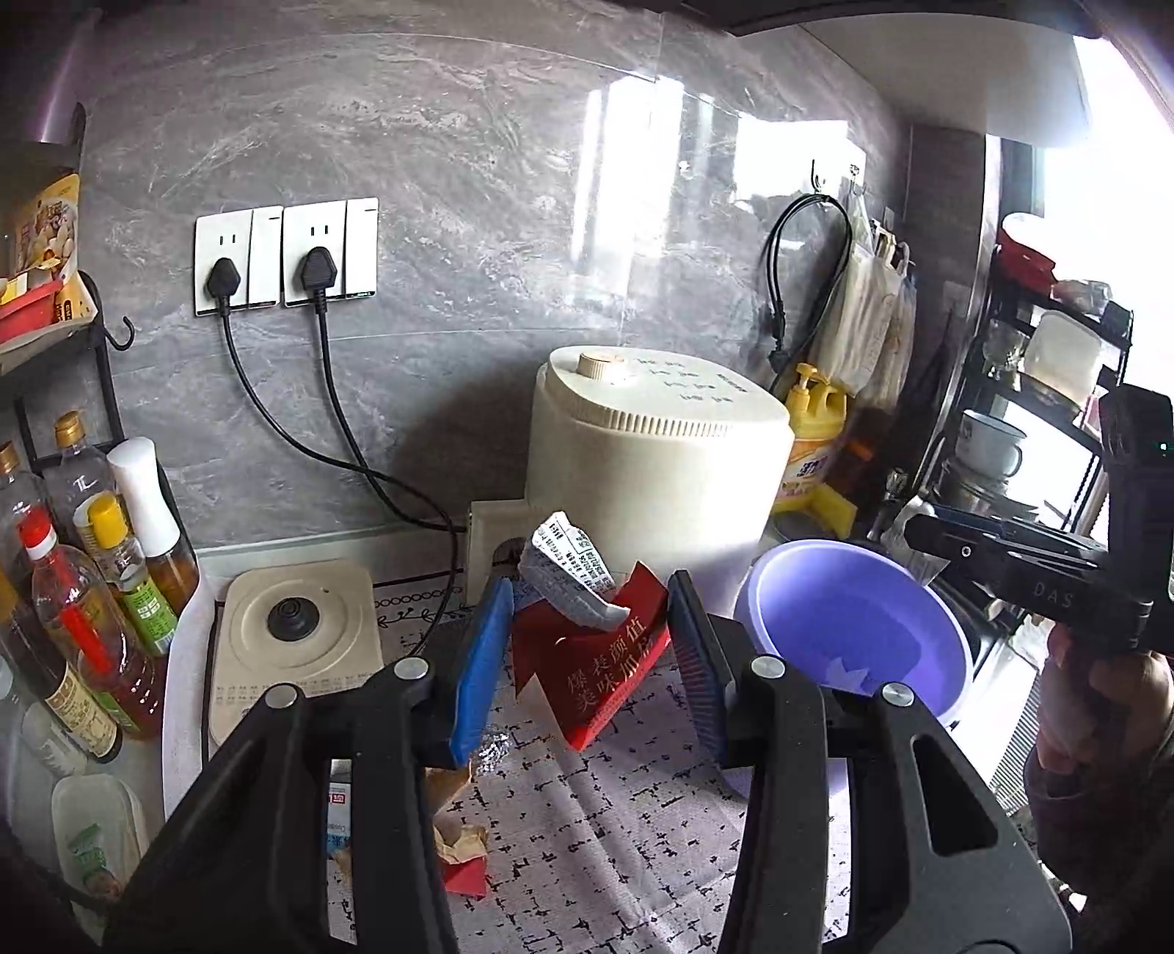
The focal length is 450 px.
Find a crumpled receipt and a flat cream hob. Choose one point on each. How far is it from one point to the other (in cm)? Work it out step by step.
Crumpled receipt: pixel (569, 569), depth ~ 11.5 cm
Flat cream hob: pixel (294, 639), depth ~ 32.9 cm
Difference across the image ~ 29.2 cm
Depth difference = 32.9 - 11.5 = 21.4 cm
Total distance = sqrt(difference across the image**2 + depth difference**2) = sqrt(29.2**2 + 21.4**2) = 36.2 cm
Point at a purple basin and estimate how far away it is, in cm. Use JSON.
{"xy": [844, 588], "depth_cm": 33.9}
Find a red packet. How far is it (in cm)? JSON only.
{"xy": [602, 676], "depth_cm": 11.1}
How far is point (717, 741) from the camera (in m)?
0.067
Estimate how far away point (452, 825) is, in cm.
24.3
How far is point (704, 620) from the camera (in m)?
0.096
